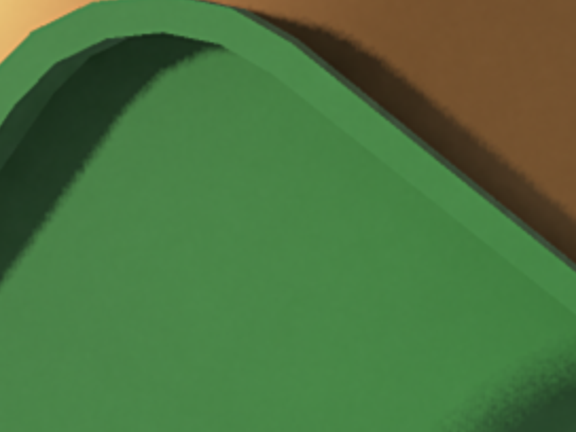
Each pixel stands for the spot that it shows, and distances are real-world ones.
Between the spot at [422, 284] and the spot at [443, 316], the distance is 0.006 m.
The camera is separated from the spot at [365, 388] by 0.147 m.
From the viewpoint of this photo, the spot at [443, 316] is 0.144 m away.
From the viewpoint of this photo, the spot at [422, 284] is 0.143 m away.
In this image, the depth of the spot at [574, 352] is roughly 0.144 m.
Seen from the camera, the spot at [532, 295] lies at a depth of 0.143 m.
The distance between the lens and the spot at [570, 104] is 0.140 m.
